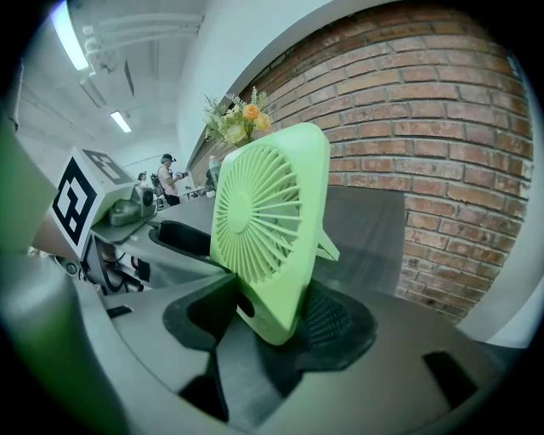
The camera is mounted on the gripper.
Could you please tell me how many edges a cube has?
A cube has twelve edges.

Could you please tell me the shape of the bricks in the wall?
Rectangular blocks

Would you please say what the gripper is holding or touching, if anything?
The gripper's dark fingers are around the base of a light green fan.

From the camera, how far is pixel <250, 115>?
24.5 cm

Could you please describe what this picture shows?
A wide-angle view from a gripper shows a light green fan at its dark fingers, with a dark tabletop, a brick wall, flowers and people in the background.

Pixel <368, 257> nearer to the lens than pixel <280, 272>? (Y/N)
N

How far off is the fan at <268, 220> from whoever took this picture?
8.6 cm

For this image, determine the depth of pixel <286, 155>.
7.9 cm

